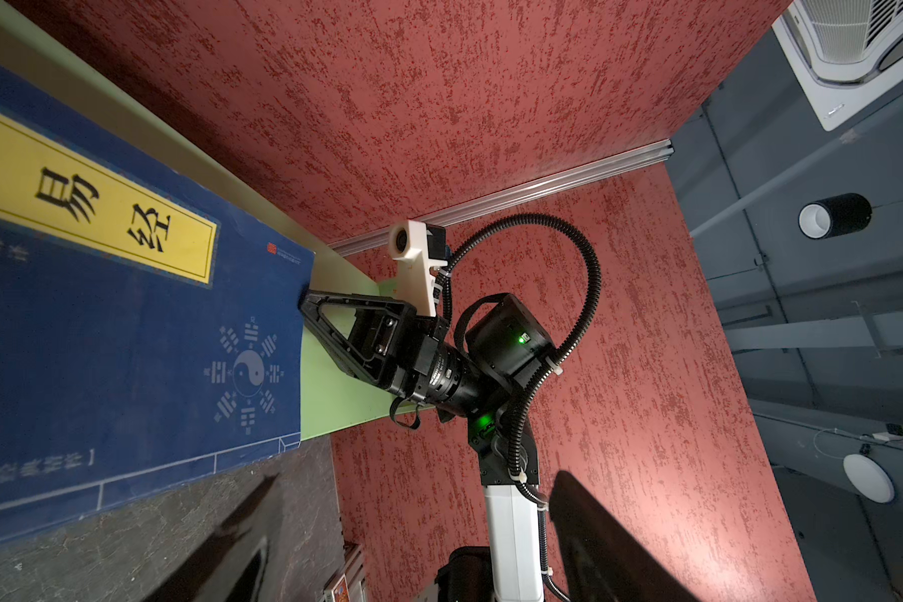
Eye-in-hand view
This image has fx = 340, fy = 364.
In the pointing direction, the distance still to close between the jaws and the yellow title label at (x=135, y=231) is 2.9 in.
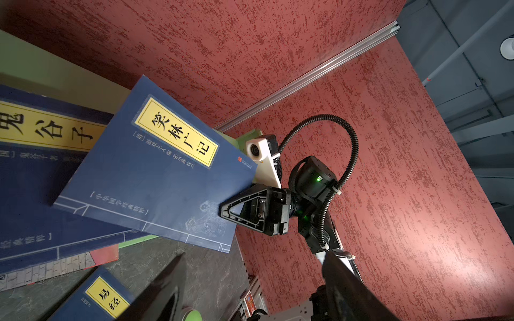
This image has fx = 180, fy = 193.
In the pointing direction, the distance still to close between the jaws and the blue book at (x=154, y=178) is 3.7 in.
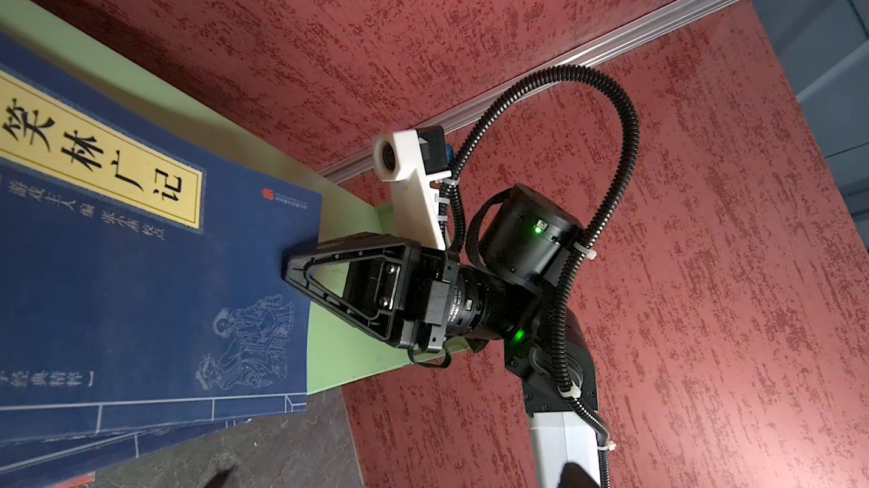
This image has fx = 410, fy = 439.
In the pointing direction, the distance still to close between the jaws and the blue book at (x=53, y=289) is 2.4 in.
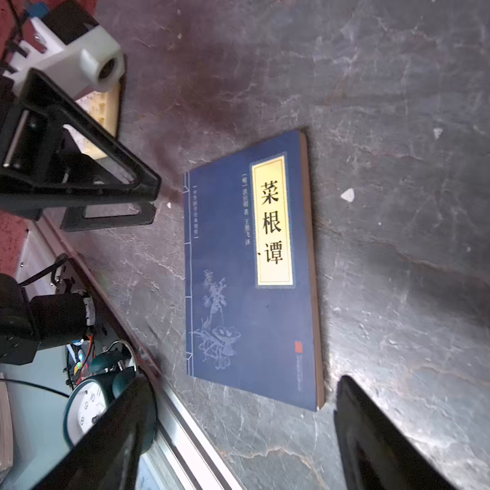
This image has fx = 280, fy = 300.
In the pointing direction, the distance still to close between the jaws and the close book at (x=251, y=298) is 4.7 in.
